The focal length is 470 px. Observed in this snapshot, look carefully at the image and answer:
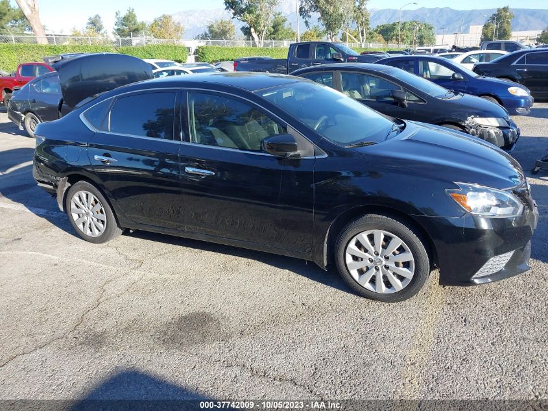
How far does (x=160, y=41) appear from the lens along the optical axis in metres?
36.5

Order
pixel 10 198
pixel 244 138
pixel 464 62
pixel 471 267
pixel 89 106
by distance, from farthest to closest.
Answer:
1. pixel 464 62
2. pixel 10 198
3. pixel 89 106
4. pixel 244 138
5. pixel 471 267

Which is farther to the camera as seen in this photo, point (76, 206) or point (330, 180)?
point (76, 206)

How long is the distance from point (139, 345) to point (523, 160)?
6800 mm

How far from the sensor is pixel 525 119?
11695 millimetres

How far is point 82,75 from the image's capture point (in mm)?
6898

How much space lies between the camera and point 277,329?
342 centimetres

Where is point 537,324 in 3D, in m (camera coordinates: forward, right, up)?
(3.29, 1.83, -0.83)

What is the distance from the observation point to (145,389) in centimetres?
287

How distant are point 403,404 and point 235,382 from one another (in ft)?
3.27

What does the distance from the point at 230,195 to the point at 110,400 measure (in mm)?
1862

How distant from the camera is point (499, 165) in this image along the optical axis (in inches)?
148

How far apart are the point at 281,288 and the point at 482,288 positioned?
1621mm

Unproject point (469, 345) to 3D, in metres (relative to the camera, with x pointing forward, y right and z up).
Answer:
(3.13, 1.29, -0.92)

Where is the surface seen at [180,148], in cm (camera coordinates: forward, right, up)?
(426, -84, 51)

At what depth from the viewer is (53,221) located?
5.89 meters

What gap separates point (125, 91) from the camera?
4.77 metres

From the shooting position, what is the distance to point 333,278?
4117 millimetres

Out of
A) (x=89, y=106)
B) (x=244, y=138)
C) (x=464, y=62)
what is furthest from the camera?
(x=464, y=62)

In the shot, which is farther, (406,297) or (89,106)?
(89,106)

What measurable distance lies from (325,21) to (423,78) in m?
58.4

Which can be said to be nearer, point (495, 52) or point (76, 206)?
point (76, 206)

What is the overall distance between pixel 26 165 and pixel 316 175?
7.09 m
